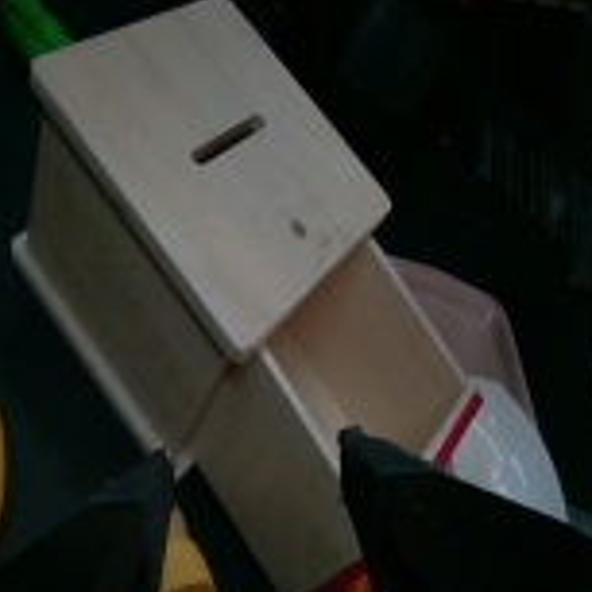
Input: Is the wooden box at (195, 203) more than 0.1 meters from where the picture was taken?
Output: yes
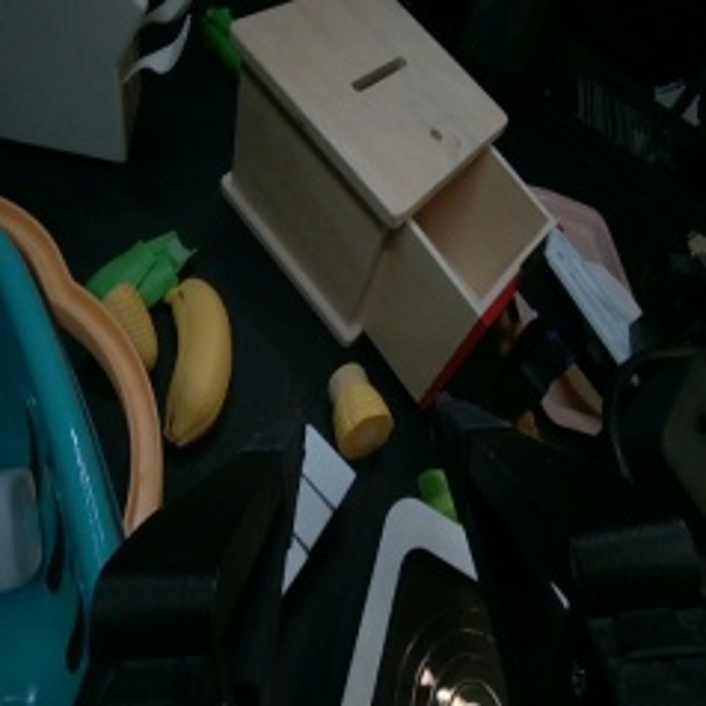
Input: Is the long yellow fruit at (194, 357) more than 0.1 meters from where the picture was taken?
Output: yes
